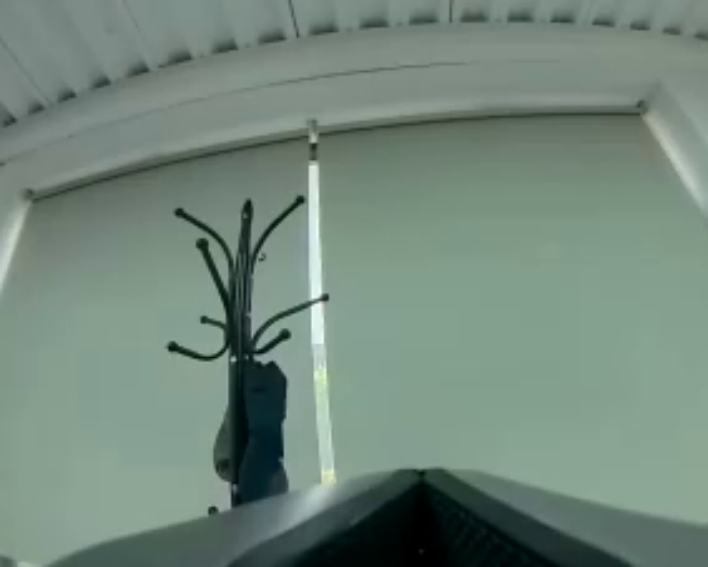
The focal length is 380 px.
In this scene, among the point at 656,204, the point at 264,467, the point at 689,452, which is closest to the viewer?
the point at 264,467

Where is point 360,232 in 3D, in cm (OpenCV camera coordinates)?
(2.2, -19.6, 143.2)

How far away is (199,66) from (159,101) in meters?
0.25

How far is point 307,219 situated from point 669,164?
5.570 feet

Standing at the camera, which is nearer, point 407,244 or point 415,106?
point 407,244

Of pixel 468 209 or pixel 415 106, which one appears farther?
pixel 415 106

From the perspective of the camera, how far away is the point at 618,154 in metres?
1.44

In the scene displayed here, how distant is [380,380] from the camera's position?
119.1 centimetres

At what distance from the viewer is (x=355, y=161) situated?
5.191 ft

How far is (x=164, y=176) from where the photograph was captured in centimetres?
172.0

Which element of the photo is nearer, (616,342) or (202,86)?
(616,342)

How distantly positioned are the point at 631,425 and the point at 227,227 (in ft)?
5.47

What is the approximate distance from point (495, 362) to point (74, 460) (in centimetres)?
157.0

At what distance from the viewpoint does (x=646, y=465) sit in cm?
93.1

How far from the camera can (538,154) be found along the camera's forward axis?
148.2cm

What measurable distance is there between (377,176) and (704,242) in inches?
56.79

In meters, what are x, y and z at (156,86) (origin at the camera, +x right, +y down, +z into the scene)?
(-0.957, -0.924, 1.610)

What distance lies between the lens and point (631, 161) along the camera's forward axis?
1.41m

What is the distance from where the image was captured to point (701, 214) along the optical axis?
1249mm

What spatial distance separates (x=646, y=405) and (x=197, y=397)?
1.52 m

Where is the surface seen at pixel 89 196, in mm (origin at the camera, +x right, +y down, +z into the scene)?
(-1368, -433, 1757)

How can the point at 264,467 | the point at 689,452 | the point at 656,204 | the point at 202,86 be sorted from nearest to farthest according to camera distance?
the point at 264,467 → the point at 689,452 → the point at 656,204 → the point at 202,86

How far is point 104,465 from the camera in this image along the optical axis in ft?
3.90
